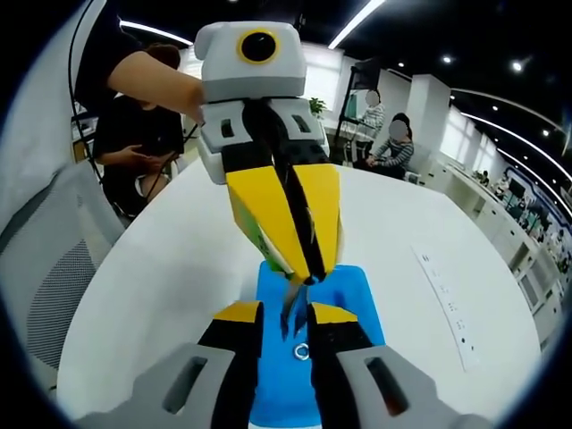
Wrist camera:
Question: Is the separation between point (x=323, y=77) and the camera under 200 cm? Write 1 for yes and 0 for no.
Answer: 0

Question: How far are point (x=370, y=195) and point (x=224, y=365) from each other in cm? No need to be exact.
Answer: 55 cm

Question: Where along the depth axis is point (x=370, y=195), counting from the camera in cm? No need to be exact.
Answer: 52 cm

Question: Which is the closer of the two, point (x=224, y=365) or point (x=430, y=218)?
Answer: Point (x=224, y=365)

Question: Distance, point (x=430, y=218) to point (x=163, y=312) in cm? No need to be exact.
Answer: 69 cm

